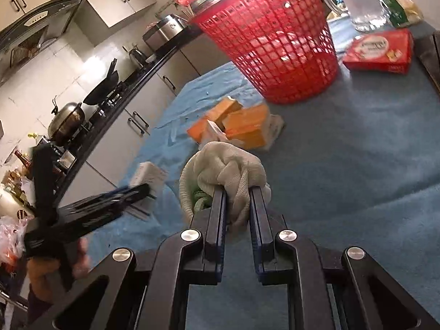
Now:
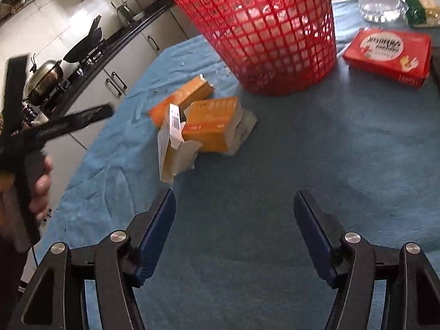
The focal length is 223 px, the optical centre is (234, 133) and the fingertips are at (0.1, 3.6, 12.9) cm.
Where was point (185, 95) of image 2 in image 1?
[218, 113]
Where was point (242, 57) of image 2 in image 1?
[264, 73]
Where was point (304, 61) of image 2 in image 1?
[314, 71]
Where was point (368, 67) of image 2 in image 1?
[364, 65]
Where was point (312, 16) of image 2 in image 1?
[314, 33]
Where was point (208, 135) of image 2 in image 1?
[247, 135]
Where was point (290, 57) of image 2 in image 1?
[302, 69]
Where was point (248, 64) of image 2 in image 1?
[270, 78]
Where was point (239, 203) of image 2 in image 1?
[282, 182]
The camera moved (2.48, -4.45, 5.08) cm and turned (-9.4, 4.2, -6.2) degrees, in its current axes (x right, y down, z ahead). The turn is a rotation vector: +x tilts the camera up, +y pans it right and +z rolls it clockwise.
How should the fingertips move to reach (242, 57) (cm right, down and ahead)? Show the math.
Match in image 1: (264, 73)
Lens distortion: small
With the camera's turn undone = (264, 73) rotated by (9.4, -4.2, 6.2) degrees = (257, 35)
Parallax in y = 35 − 57 = -22 px
Pixels from centre = 35 − 133 = -98 px
Depth = (focal length × move down − pixels from centre × move ahead) ÷ parallax = (223 × (-4.45) − (-98) × 5.08) ÷ (-22) = (-992.35 − (-497.84)) ÷ (-22) = -494.51 ÷ (-22) = 22.5 cm
Right of the camera ≈ 0.9 cm
Down from the camera ≈ -8.0 cm
Offset = (right, down, depth) − fingertips = (0.9, -8.0, 22.5) − (0.1, 3.6, 12.9) = (0.8, -11.6, 9.6) cm
Would closing now pinch that exact spot? no
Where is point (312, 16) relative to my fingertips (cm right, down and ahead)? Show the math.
Match in image 1: (314, 33)
Lens distortion: too large to triangulate
Estimated depth ≈ 18.5 cm
Right of the camera ≈ 7.6 cm
Down from the camera ≈ -11.4 cm
Offset = (right, down, depth) − fingertips = (7.6, -11.4, 18.5) − (0.1, 3.6, 12.9) = (7.5, -15.0, 5.6) cm
Would closing now pinch that exact spot? no
